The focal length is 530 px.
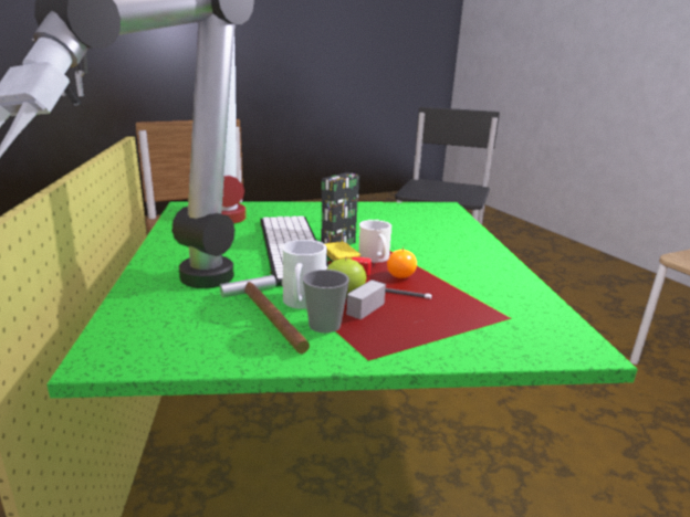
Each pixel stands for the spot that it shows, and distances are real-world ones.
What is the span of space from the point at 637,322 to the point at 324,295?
85.22 inches

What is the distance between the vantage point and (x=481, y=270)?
4.025 ft

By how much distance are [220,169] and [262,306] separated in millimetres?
287

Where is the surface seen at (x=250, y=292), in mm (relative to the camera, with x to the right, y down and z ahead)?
(-184, 66, 1025)

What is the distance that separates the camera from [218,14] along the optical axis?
95.6cm

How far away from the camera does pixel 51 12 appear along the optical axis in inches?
31.22

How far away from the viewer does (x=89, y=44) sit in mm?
809

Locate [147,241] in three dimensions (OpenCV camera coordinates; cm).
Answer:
(-49.6, -4.3, 132.1)

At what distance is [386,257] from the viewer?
1256 millimetres

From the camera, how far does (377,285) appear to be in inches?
40.28

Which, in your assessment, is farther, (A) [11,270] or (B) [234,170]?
(B) [234,170]

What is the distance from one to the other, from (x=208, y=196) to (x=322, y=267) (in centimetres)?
26.8

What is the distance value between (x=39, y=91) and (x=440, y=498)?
4.455 ft

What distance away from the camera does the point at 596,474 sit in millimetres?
1588

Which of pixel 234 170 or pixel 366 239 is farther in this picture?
pixel 234 170

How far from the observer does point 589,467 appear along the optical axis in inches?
63.50

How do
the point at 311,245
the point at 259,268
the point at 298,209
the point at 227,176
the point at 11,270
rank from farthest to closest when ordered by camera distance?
1. the point at 298,209
2. the point at 227,176
3. the point at 259,268
4. the point at 311,245
5. the point at 11,270
